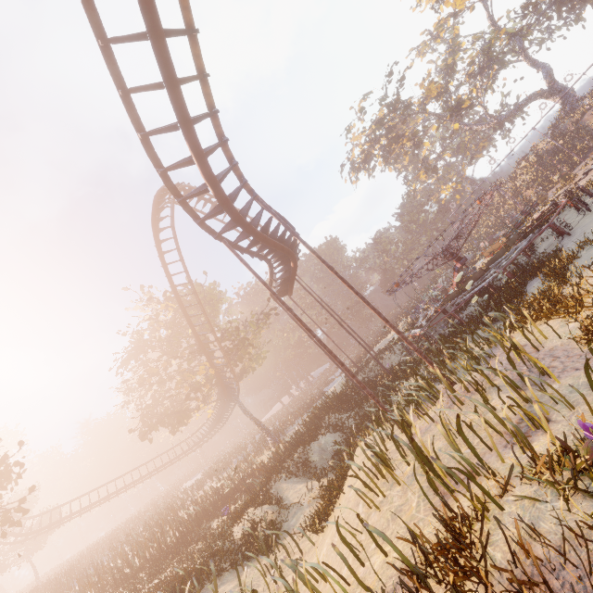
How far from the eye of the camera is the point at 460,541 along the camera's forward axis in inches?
137

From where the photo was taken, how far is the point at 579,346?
620cm

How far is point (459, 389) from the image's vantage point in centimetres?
805

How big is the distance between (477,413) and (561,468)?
173 cm

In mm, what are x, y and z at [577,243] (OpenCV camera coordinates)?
(10507, -1991, 11078)

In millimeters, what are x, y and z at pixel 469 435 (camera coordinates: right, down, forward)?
(3677, 2947, 6309)

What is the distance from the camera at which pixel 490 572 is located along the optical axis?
2.75 m

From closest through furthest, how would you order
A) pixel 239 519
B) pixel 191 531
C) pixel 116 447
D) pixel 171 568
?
pixel 239 519
pixel 171 568
pixel 191 531
pixel 116 447

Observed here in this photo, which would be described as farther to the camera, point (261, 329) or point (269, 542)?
point (261, 329)

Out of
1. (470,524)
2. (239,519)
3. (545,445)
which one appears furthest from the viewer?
(239,519)

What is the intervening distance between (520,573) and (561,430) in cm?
255

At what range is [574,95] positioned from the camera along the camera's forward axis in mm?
37812

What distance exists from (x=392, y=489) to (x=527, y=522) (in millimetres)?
3727

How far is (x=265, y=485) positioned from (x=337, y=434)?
460cm

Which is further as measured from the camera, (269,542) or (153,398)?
(153,398)

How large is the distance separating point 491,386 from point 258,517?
9.99m

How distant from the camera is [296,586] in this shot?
169 inches

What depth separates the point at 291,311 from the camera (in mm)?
10672

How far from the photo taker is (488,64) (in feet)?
121

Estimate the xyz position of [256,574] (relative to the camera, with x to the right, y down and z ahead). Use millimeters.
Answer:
(-1260, 8701, 9266)

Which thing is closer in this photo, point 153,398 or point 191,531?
point 191,531

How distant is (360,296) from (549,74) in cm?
5087

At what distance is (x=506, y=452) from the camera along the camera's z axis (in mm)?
4754
